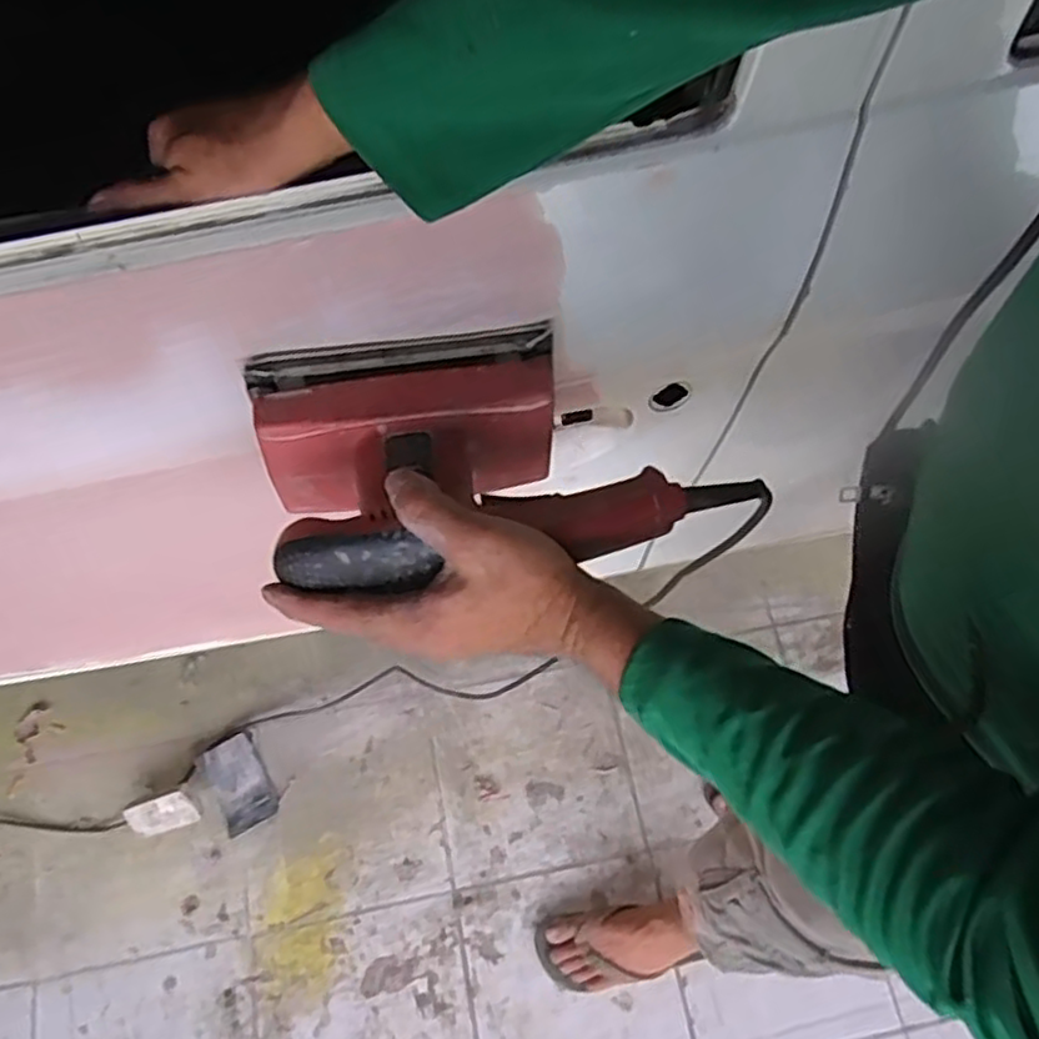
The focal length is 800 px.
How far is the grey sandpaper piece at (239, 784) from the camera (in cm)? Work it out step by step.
Endpoints: (220, 742), (258, 824)
Actual span ≈ 14.1 cm
Span in pixels = √((258 − 220)² + (824 − 742)²) = 90 px
Distance from the camera = focal length × actual span ÷ span in pixels = 800 × 14.1 ÷ 90 = 125.3 cm
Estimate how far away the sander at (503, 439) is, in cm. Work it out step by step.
Endpoints: (266, 472), (769, 489)
Actual span ≈ 30.3 cm
Span in pixels = √((769 − 266)² + (489 − 472)²) = 503 px
Distance from the camera = focal length × actual span ÷ span in pixels = 800 × 30.3 ÷ 503 = 48.2 cm
